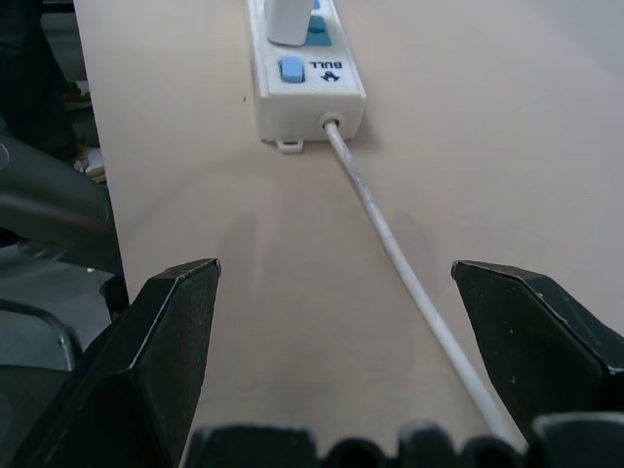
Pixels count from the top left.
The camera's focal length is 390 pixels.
1. need width of the blue switch
[inches] Format: JSON
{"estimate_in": 0.5}
2. Along the viewing direction, how far away is the blue switch? [inches] Format: JSON
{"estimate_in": 8.1}
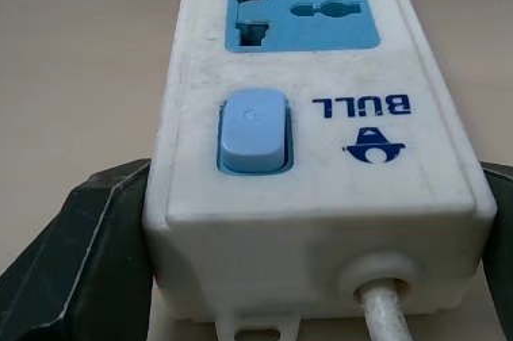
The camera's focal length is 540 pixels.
3. Along the viewing direction, how far away is the blue switch? [inches] Format: JSON
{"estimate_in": 3.3}
